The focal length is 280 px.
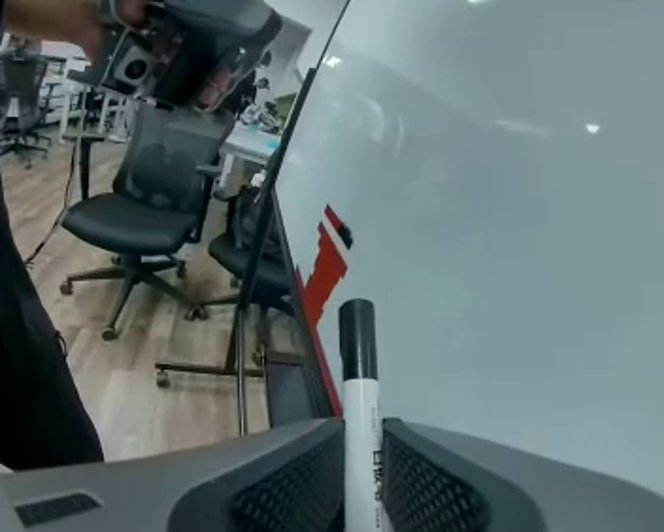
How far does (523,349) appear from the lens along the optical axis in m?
0.10

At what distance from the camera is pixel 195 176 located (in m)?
1.35

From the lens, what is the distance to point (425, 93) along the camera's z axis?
20.3 centimetres

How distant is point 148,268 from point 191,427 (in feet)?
2.81

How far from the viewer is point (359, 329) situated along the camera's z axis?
11.1 cm

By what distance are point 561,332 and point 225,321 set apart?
1.61 meters

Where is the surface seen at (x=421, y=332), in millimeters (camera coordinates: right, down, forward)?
(52, 39, 158)

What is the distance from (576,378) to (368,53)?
1.436 ft

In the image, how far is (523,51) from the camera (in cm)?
11.7

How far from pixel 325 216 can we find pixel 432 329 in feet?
0.77

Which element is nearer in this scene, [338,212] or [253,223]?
[338,212]

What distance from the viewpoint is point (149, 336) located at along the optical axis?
123.4cm

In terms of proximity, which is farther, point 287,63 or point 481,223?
point 287,63

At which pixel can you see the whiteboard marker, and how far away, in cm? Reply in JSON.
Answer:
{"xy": [363, 465], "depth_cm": 9.5}

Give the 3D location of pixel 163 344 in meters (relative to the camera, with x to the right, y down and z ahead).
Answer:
(-0.794, 0.351, 1.232)

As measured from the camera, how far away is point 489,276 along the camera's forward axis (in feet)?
0.40

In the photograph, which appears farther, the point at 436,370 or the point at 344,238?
the point at 344,238

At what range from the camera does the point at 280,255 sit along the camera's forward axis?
127.4 cm
